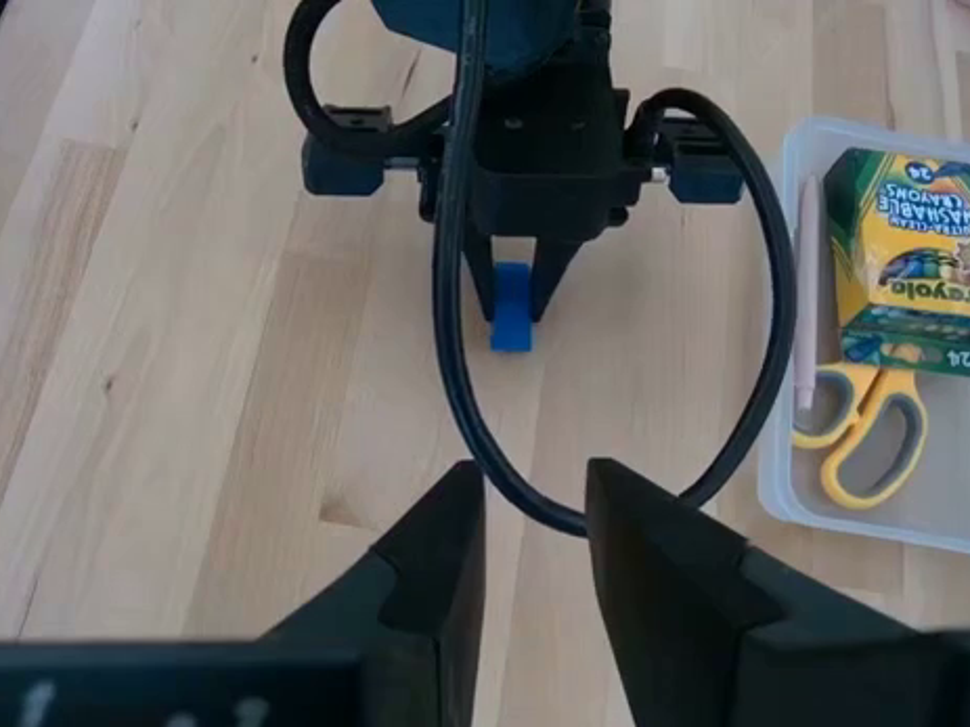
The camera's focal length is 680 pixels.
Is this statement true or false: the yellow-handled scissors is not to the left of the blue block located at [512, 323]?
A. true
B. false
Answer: A.
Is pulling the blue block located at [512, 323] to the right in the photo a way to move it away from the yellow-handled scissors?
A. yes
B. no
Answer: B.
